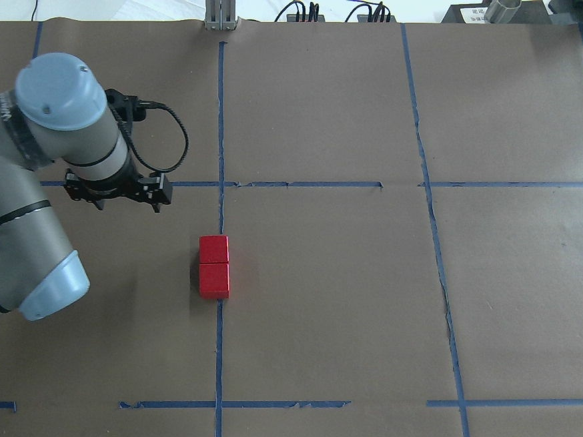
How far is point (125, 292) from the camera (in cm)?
82.0
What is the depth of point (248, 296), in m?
0.82
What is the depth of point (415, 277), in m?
0.83
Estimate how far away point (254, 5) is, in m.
1.20
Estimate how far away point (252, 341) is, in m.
0.79
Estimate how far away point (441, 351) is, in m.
0.79
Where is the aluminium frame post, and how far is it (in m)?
(219, 15), 0.992 m
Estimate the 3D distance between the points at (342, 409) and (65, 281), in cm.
50.4
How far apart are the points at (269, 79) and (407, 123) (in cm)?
29.9
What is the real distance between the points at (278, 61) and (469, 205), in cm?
49.0
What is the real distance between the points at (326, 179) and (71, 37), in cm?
63.3
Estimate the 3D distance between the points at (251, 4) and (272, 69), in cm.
31.8
